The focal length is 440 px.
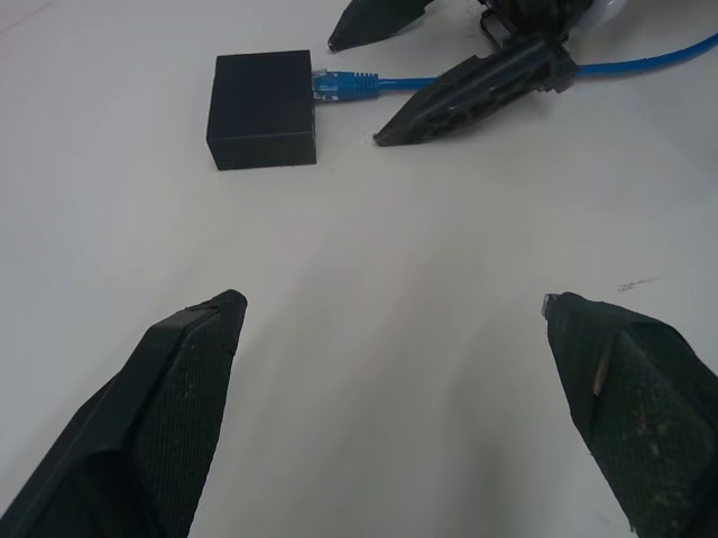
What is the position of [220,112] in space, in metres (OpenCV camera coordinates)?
(-0.058, -0.066, 0.185)

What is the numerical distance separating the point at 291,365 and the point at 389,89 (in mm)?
138

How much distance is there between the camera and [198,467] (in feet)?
0.242

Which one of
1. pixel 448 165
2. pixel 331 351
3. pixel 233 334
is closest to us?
pixel 233 334

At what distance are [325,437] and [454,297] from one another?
6.6 cm

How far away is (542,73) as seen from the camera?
0.574 feet

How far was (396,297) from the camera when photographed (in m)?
0.161

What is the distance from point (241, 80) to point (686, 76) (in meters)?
0.207

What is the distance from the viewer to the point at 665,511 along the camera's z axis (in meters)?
0.062

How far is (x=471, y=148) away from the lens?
0.633 feet

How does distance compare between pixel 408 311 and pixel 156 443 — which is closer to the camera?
pixel 156 443

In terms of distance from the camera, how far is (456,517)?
4.95 inches

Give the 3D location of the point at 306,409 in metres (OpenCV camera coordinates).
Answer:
(-0.016, 0.043, 0.138)

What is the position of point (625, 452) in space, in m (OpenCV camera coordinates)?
(0.042, 0.029, 0.070)

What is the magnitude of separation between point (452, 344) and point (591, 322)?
0.074m

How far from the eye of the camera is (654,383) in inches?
2.52

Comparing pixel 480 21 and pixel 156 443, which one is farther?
pixel 480 21

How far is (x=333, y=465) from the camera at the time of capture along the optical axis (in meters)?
0.129

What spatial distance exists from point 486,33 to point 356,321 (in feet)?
0.560

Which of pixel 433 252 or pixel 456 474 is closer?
pixel 456 474

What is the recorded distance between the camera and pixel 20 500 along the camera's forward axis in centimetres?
5.3

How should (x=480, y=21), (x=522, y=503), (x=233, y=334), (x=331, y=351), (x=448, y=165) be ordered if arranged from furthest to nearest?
(x=480, y=21), (x=448, y=165), (x=331, y=351), (x=522, y=503), (x=233, y=334)

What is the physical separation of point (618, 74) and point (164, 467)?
244mm
